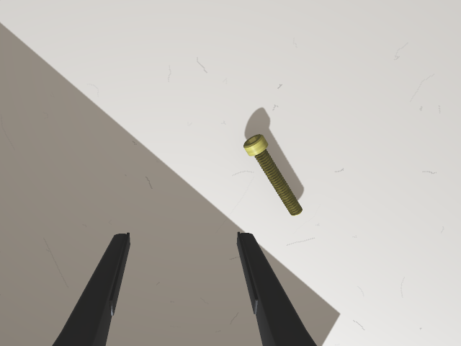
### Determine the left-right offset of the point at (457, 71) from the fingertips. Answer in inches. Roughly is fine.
right by 7

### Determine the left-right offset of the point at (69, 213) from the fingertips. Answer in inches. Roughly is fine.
left by 3

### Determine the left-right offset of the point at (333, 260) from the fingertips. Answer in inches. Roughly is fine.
right by 5

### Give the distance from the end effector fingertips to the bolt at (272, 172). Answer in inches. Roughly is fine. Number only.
5

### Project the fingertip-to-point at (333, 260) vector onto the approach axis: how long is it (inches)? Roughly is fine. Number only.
4

